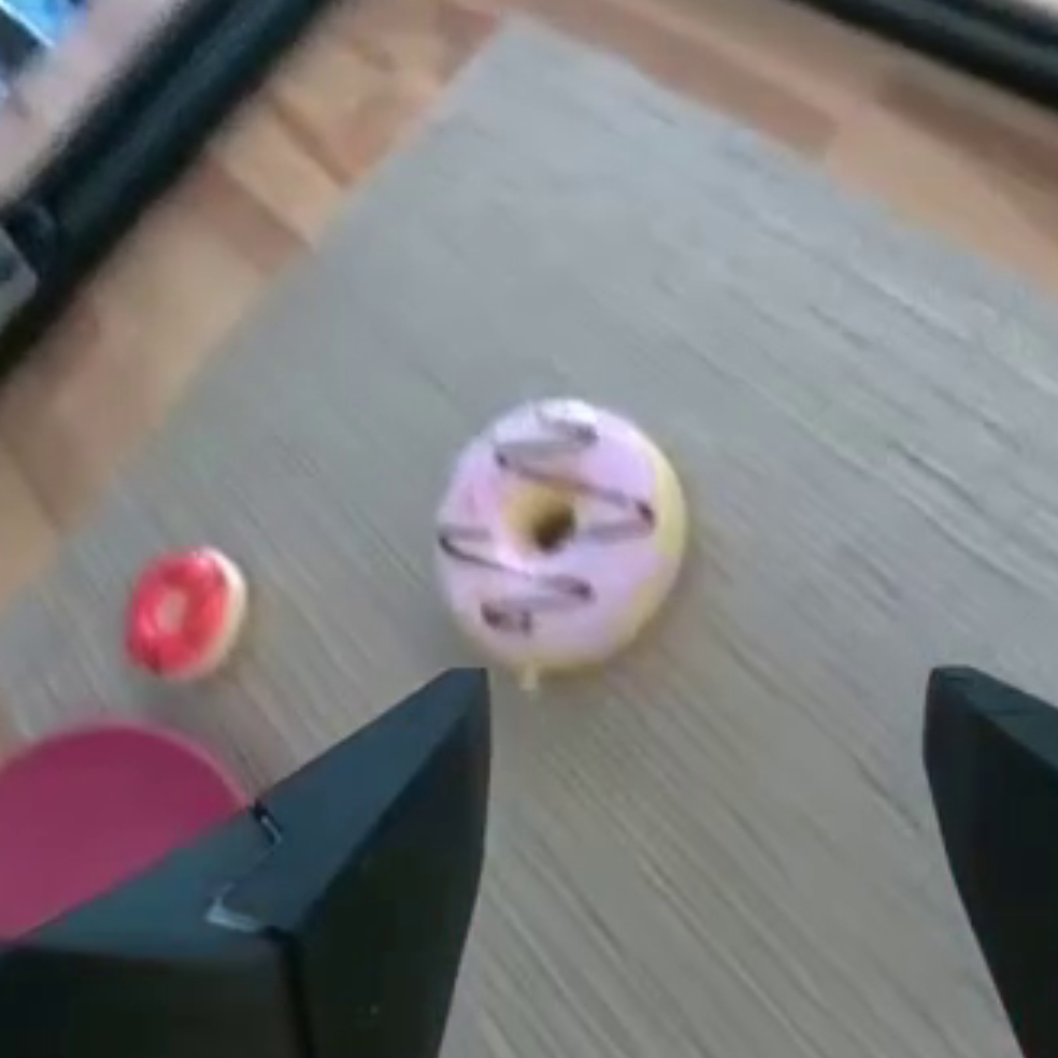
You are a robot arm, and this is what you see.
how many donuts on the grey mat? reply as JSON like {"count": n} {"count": 2}
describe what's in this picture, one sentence A black gripper is over a grey wood-grain mat on a wooden surface, with a pink donut with dark drizzle, a smaller red donut and part of a round magenta object in view.
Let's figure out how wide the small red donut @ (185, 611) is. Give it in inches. 1.8
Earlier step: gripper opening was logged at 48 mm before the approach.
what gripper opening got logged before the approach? 48 mm
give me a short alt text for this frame Wrist view of a gripper above two toy-like donuts on a grey mat.
